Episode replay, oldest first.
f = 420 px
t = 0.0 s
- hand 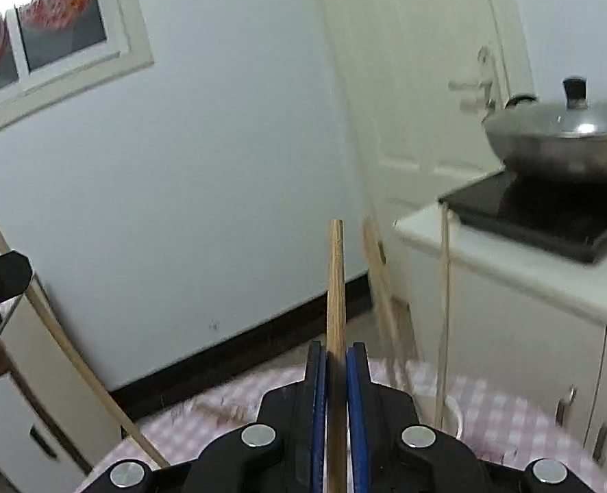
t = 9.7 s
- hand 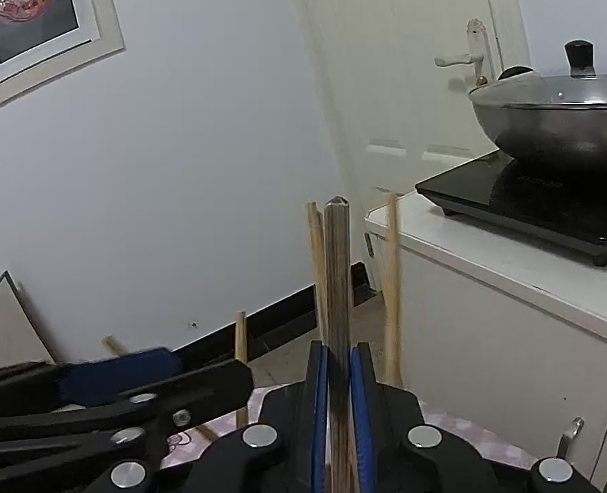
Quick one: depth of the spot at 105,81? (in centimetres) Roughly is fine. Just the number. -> 130
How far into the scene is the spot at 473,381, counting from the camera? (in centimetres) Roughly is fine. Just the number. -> 48
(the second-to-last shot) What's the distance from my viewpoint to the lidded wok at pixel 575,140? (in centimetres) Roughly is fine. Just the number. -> 42
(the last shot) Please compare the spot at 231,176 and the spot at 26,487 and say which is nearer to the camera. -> spot at 26,487
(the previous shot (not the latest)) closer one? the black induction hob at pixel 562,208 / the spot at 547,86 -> black induction hob at pixel 562,208
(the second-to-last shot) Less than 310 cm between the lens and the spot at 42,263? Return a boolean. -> true
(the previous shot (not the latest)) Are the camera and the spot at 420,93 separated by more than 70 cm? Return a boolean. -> true
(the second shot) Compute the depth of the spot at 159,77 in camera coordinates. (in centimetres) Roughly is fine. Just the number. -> 136
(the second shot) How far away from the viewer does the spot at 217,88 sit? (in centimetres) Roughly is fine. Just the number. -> 145
